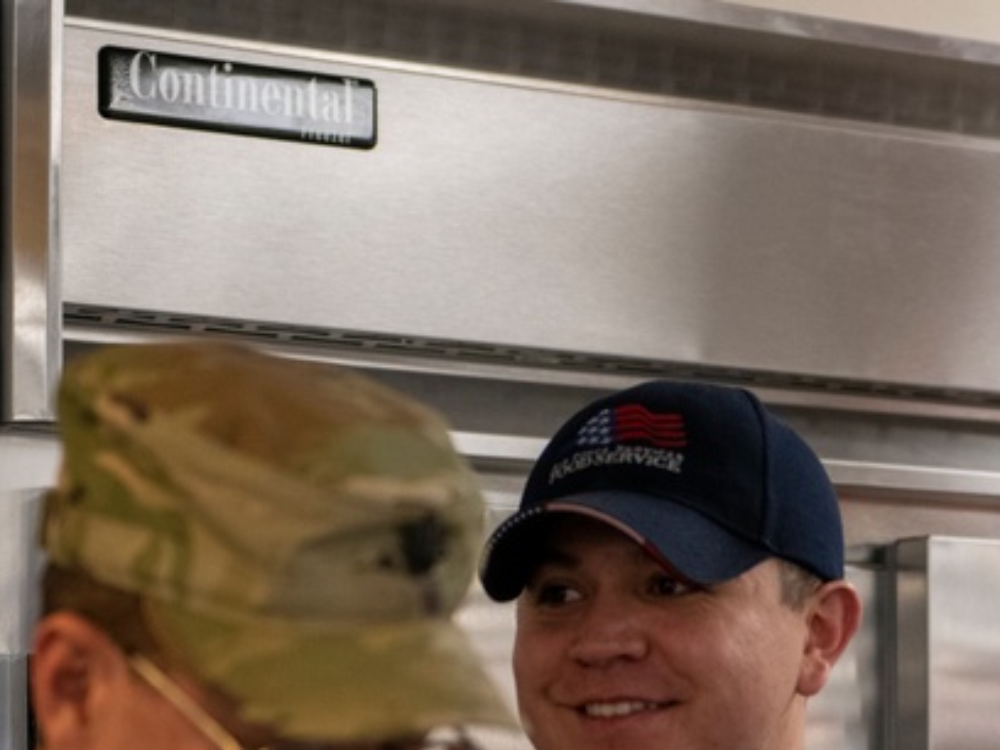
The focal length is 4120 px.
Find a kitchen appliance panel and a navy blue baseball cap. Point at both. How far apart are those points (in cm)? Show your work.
Kitchen appliance panel: at (756, 248), depth ≈ 323.4 cm
Navy blue baseball cap: at (677, 486), depth ≈ 265.5 cm
Difference in the image plane ≈ 23.6 cm
Depth difference = 323.4 - 265.5 = 57.9 cm
Total distance = √(difference in the image plane² + depth difference²) = √(23.6² + 57.9²) = 62.5 cm
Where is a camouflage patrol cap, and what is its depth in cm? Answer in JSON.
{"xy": [278, 533], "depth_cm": 182.8}
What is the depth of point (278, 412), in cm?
185.6
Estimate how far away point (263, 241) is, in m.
3.02
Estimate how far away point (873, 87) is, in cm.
331.9
